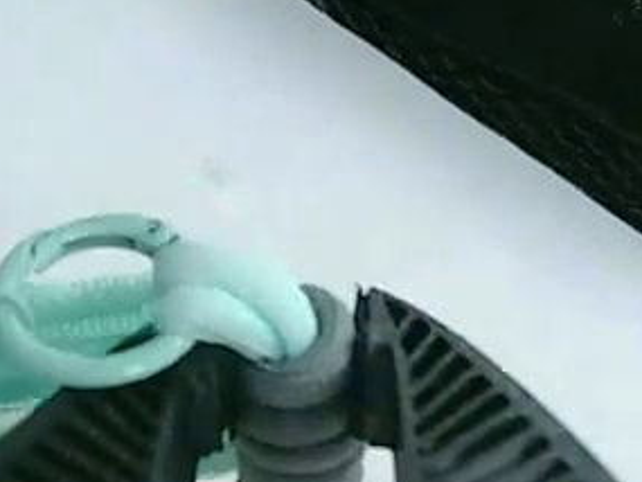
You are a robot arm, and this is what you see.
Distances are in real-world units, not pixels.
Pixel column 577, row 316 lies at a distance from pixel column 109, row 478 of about 15.7 inches.
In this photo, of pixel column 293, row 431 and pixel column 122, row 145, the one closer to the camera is pixel column 293, row 431.
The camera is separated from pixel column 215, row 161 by 17.7 inches.
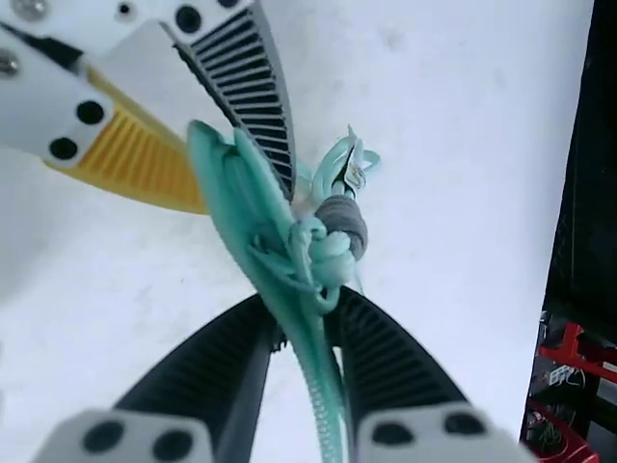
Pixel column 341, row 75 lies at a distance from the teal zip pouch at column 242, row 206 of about 8.4 inches.
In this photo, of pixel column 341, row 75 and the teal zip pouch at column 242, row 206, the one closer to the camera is the teal zip pouch at column 242, row 206.
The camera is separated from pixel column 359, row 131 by 12.5 inches.
